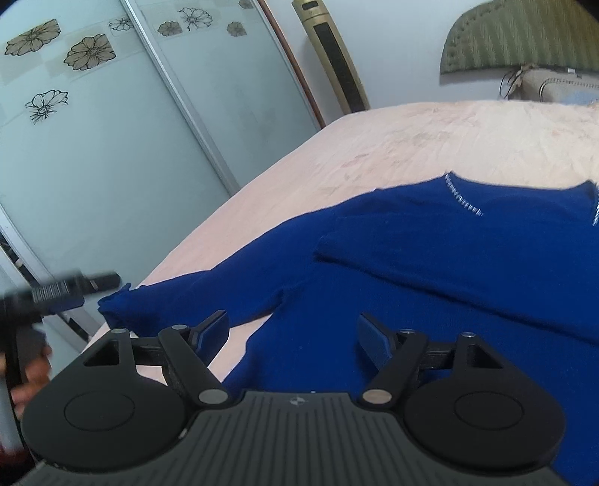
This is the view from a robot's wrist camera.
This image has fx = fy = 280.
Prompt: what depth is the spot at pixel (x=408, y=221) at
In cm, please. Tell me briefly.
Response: Somewhere near 26.7cm.

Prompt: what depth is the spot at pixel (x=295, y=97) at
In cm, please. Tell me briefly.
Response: Somewhere near 133.8cm.

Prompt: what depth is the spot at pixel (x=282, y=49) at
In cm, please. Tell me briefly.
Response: Somewhere near 123.4cm.

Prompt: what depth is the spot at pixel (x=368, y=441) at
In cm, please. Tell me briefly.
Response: Somewhere near 4.3cm.

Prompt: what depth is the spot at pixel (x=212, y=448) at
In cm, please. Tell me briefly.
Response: Somewhere near 4.0cm.

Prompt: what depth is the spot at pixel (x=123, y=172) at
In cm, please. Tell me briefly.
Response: Somewhere near 70.2cm.

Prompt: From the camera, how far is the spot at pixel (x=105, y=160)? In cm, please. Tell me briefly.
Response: Looks like 64.7cm.

